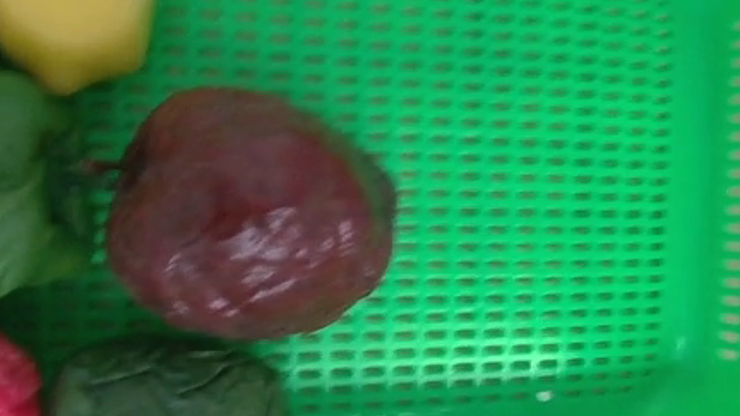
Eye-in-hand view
Input: Hey, how wide's the red fruit at pixel x=250, y=225?
1: 0.074 m
2: 0.046 m
Output: 1
Input: Which is closer to the camera if you compare the green basket and the red fruit at pixel x=250, y=225?
1: the red fruit
2: the green basket
Output: 1
Input: Distance of the green basket at pixel x=639, y=64 relative to the red fruit at pixel x=250, y=225?
1: 0.179 m
2: 0.091 m
3: 0.024 m
4: 0.046 m
Output: 1
